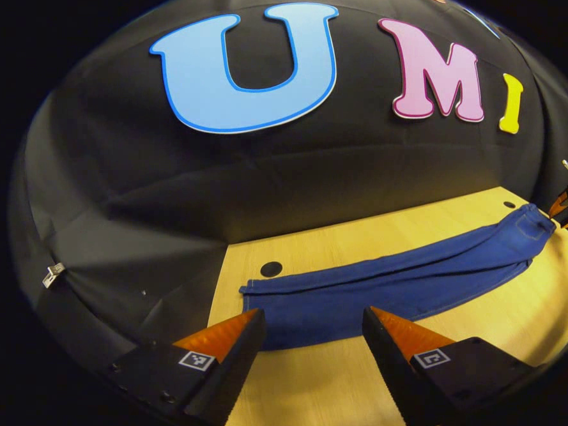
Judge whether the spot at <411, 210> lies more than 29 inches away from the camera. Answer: no
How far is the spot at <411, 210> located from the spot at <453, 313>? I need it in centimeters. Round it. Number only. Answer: 40
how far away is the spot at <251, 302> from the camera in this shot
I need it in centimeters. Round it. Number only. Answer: 39
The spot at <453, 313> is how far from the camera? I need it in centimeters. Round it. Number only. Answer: 22
